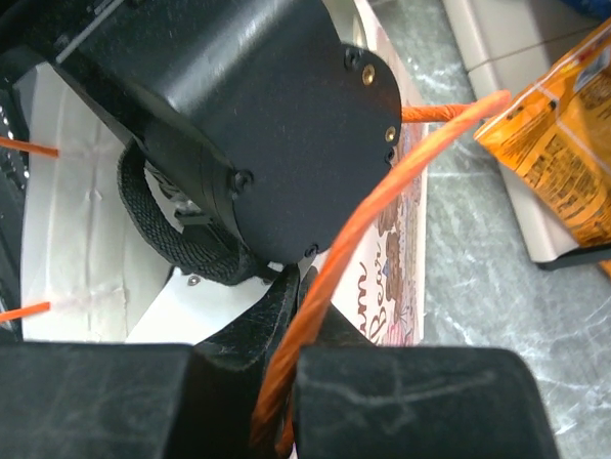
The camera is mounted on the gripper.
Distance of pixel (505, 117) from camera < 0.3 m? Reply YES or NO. NO.
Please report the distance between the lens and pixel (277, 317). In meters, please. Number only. 0.096
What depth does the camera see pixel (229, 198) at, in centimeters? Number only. 8.9
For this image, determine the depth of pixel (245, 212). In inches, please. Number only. 3.6
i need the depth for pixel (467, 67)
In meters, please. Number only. 0.438
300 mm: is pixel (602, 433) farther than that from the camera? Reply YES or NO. YES.
